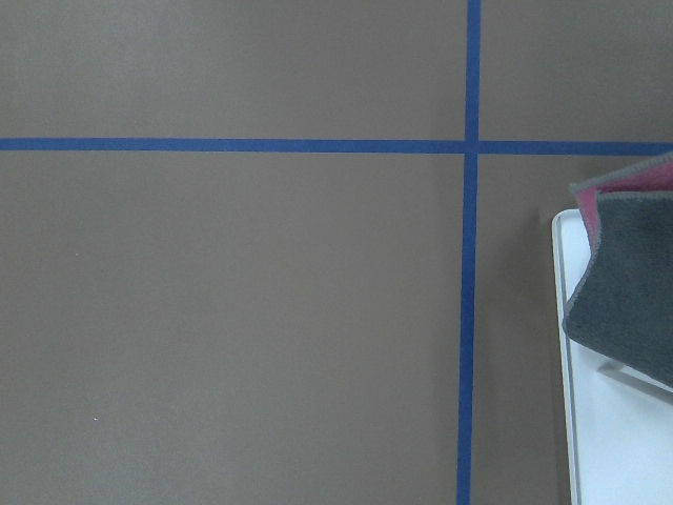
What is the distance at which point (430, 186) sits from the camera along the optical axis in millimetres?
369

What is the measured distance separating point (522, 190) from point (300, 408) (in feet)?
0.769

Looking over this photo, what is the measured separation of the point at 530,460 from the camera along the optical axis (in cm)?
36.0

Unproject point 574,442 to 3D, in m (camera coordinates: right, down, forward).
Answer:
(0.173, 0.136, 0.356)

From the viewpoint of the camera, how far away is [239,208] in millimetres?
381

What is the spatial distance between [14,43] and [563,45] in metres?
0.434

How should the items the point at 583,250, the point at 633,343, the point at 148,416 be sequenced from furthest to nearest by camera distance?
the point at 148,416
the point at 583,250
the point at 633,343

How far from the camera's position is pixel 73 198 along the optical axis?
1.283 feet

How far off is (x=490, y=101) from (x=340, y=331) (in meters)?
0.207

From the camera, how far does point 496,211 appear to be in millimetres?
365

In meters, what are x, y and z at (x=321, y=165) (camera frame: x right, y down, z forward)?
(-0.012, -0.069, 0.376)

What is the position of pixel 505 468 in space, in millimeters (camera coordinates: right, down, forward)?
(124, 158, 361)

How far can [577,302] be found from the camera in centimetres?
31.7

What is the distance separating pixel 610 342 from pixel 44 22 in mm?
478

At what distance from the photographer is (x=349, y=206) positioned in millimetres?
374

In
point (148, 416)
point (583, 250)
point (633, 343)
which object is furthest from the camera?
point (148, 416)

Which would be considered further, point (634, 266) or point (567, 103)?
point (567, 103)

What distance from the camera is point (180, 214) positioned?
1.260 ft

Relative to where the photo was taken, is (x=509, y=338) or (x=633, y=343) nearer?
(x=633, y=343)

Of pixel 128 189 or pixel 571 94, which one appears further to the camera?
pixel 128 189

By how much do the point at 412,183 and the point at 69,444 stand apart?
0.339m

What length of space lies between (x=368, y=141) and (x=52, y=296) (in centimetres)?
28.0

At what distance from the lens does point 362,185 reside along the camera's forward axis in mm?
373
